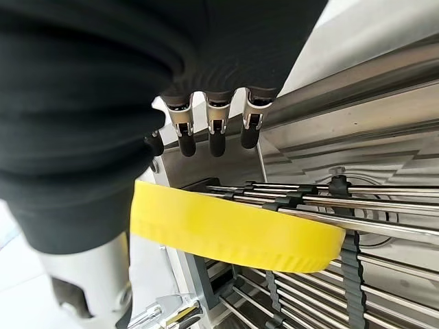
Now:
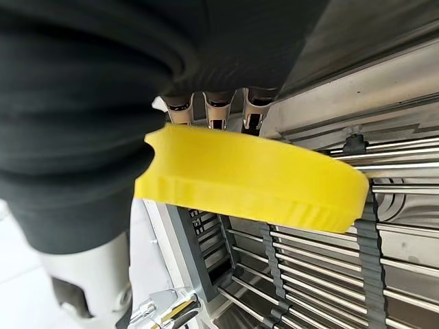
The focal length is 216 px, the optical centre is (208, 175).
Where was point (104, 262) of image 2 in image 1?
on the gripper
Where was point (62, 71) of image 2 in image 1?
on the gripper
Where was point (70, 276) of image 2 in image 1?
on the gripper
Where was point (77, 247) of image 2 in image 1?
on the gripper
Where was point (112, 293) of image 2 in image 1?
on the gripper
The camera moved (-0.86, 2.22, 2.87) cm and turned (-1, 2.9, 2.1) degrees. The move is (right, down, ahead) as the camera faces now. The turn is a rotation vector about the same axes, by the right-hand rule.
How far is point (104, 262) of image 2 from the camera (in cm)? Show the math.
Match in image 1: it moves with the camera, so can't triangulate
Depth by eye ≈ 6.6 cm
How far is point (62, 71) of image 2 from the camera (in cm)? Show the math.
Match in image 1: it moves with the camera, so can't triangulate
Depth by eye ≈ 3.9 cm
